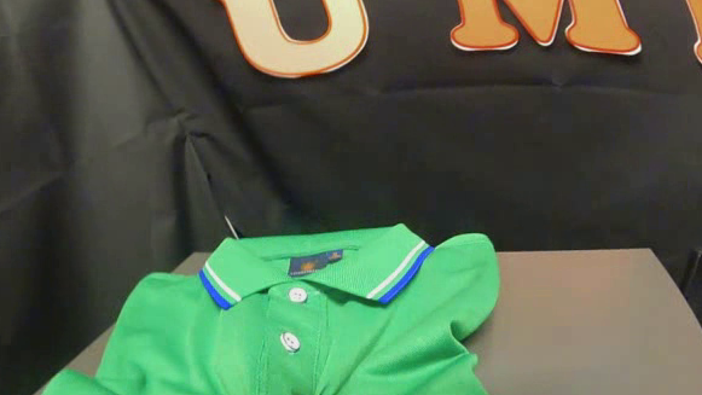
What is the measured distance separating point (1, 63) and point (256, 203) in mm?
766

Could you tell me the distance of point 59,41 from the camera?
667 millimetres

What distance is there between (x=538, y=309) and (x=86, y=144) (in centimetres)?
87.9

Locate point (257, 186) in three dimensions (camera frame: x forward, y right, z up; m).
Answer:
(1.019, -0.241, 0.036)

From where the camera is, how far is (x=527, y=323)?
0.215 metres

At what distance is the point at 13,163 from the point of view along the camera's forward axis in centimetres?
57.7

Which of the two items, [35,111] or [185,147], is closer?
[35,111]

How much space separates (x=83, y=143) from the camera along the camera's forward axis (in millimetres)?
718

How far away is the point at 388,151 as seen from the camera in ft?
2.806

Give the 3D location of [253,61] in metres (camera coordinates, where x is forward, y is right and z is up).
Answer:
(0.837, -0.205, 0.363)

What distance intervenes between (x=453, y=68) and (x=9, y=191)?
908mm

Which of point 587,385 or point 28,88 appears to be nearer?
point 587,385

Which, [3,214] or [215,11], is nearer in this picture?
[3,214]

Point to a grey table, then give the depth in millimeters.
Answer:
(601, 348), 179 millimeters

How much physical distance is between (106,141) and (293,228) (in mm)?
538

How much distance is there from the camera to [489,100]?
2.381 ft

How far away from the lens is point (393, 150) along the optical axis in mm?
851

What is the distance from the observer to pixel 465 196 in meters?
0.844

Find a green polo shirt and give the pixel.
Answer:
(383, 373)
